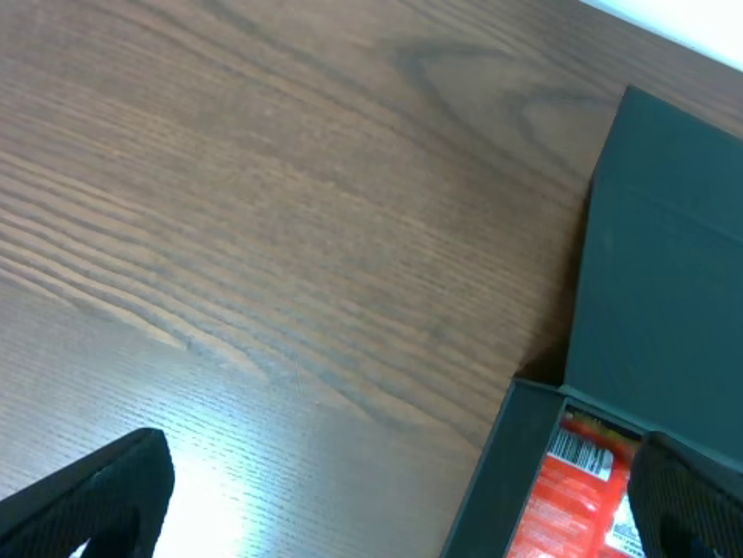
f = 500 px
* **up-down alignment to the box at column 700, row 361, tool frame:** 4.5 inches down
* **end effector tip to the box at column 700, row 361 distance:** 11.6 inches
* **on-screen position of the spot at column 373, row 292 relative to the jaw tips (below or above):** above
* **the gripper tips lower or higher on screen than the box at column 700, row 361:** lower
